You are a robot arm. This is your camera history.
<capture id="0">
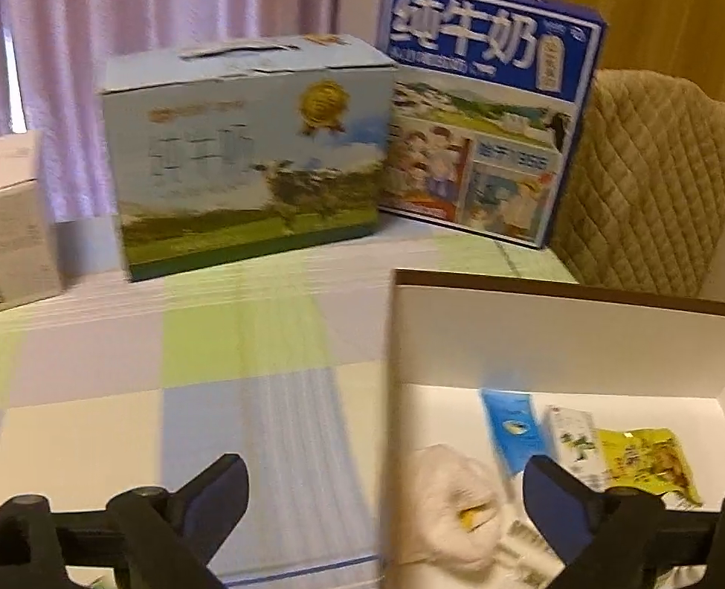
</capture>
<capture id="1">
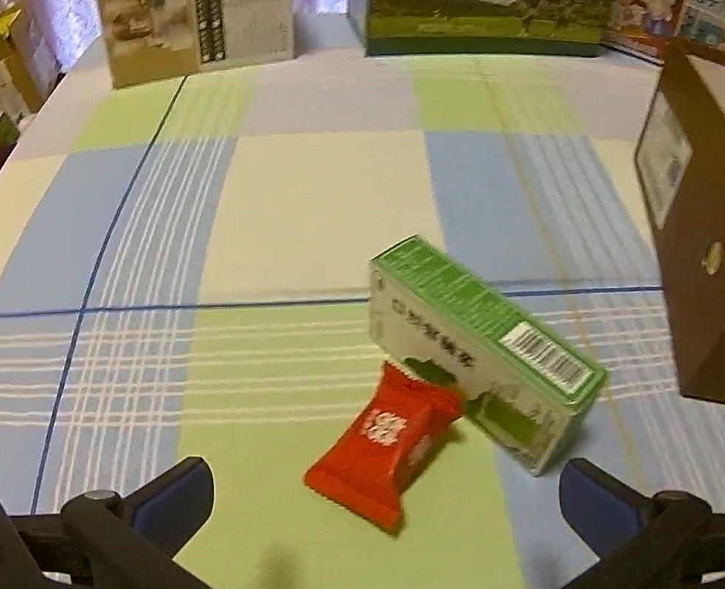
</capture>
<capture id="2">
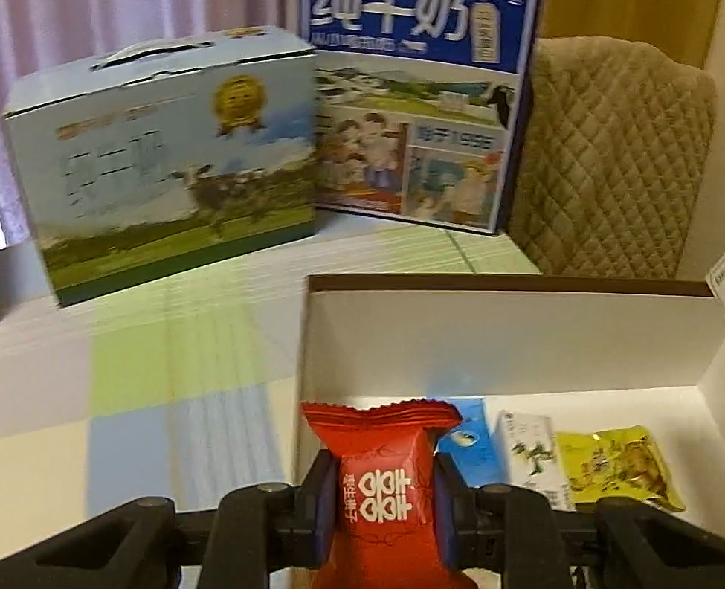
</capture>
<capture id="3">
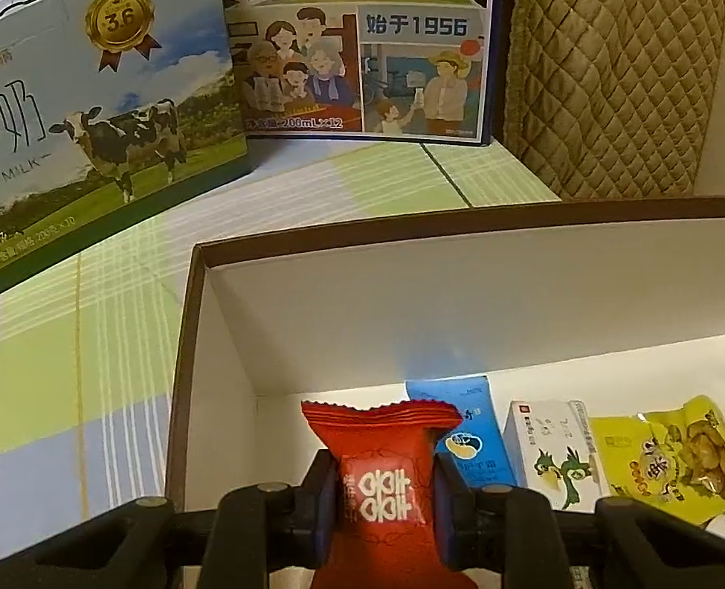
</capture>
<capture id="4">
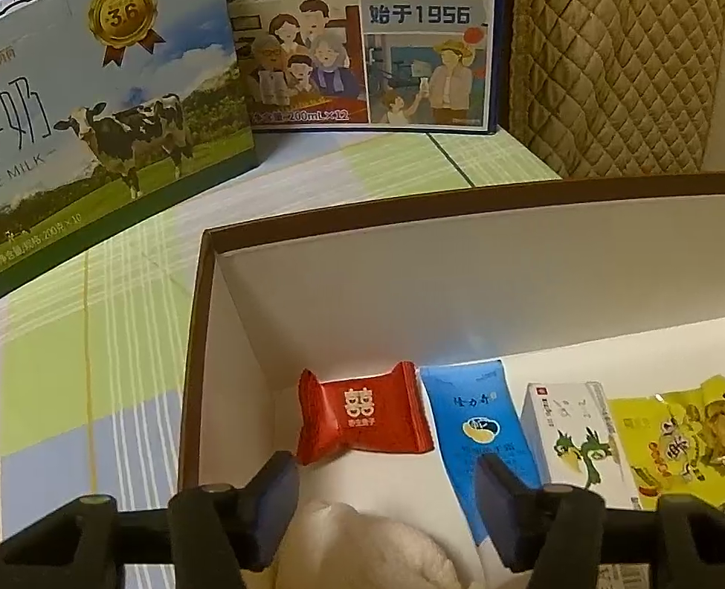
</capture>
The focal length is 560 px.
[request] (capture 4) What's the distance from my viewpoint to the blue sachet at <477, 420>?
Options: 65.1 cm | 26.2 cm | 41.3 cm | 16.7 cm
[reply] 26.2 cm
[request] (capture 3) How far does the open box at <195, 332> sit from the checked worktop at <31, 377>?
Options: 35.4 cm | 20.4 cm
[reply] 20.4 cm
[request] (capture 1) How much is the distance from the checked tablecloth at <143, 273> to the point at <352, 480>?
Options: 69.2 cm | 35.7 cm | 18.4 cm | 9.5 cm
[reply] 18.4 cm
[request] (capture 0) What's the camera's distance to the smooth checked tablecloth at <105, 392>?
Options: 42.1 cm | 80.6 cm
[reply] 42.1 cm
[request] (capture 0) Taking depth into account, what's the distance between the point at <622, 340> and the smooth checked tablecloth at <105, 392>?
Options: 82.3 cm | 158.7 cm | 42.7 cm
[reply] 42.7 cm
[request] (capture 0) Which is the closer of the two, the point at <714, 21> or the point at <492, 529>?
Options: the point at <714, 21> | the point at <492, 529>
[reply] the point at <492, 529>
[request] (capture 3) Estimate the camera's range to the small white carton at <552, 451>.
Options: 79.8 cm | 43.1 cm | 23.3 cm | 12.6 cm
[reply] 23.3 cm
